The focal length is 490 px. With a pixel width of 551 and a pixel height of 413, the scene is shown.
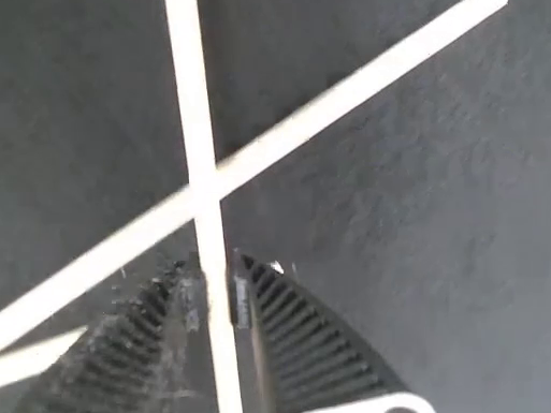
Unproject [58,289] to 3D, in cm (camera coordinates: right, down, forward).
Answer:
(-5.8, 2.2, 12.8)

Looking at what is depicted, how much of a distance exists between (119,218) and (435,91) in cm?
10.9

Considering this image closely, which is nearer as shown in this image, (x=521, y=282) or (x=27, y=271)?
(x=27, y=271)

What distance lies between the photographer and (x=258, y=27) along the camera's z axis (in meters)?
0.130

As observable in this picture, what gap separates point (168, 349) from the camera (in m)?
0.099

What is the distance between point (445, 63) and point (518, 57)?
3.2 cm

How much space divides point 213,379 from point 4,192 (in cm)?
9.0

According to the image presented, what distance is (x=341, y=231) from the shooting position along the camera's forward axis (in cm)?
16.8

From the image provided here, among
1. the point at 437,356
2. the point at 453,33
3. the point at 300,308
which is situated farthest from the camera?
the point at 437,356

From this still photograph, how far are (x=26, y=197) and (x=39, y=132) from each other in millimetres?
17

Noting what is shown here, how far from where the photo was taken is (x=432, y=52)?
155mm

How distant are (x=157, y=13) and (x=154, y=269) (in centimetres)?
7.1

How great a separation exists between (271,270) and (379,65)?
0.072 meters

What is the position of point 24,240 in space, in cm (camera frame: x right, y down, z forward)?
(-6.5, 0.9, 12.3)

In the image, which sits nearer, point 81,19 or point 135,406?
point 135,406

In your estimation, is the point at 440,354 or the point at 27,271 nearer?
the point at 27,271

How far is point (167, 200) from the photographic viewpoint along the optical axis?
0.135m

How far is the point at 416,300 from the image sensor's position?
19.7 cm

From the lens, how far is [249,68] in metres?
0.133

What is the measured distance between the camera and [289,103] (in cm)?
14.2

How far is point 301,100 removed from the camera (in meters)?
0.143

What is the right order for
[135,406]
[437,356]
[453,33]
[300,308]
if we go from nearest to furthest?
[135,406] → [300,308] → [453,33] → [437,356]

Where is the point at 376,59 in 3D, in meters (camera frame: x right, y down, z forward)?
(0.030, -0.044, 0.149)
